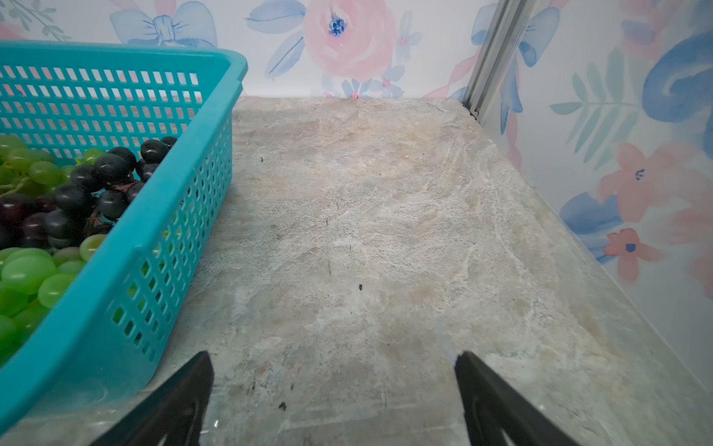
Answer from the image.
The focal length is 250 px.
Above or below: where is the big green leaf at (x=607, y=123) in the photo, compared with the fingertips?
above
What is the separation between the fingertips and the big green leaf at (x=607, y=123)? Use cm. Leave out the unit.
34.5
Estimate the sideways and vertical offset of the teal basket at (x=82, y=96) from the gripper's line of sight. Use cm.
left 25.0 and up 8.2
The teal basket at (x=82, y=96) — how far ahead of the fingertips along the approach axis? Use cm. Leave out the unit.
19.7
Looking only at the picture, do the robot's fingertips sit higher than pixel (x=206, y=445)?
yes
